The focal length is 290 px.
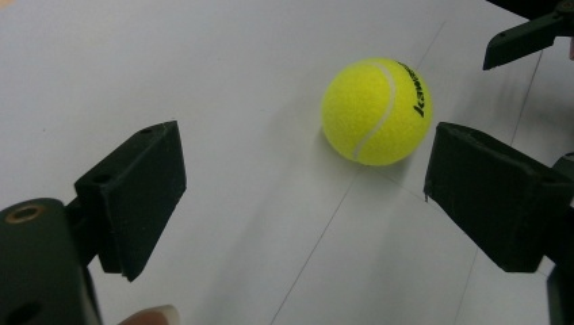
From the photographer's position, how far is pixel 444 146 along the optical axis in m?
0.089

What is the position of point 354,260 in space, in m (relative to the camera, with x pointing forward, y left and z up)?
(0.181, -0.042, -0.061)

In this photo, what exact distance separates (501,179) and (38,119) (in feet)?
0.825

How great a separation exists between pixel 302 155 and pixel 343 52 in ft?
0.364

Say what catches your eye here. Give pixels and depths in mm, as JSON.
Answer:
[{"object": "ball", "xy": [375, 113], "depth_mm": 158}]

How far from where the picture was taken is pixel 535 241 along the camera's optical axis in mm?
67

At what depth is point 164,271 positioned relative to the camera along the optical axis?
0.538 ft

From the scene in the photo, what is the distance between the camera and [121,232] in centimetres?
6.7

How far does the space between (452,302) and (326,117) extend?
137 mm

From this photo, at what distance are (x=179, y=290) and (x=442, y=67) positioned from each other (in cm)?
27.4

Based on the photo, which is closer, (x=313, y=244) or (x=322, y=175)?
(x=313, y=244)

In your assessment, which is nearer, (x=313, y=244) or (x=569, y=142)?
(x=313, y=244)

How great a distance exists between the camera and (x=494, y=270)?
189 mm

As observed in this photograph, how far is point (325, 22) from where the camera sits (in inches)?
10.63

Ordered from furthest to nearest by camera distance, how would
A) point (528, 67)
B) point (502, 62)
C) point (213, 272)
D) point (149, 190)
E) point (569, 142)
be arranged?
1. point (528, 67)
2. point (569, 142)
3. point (502, 62)
4. point (213, 272)
5. point (149, 190)

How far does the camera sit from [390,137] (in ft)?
0.530

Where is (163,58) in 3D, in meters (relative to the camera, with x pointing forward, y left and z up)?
(0.229, 0.096, 0.081)

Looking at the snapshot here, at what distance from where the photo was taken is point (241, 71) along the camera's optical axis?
0.767 ft
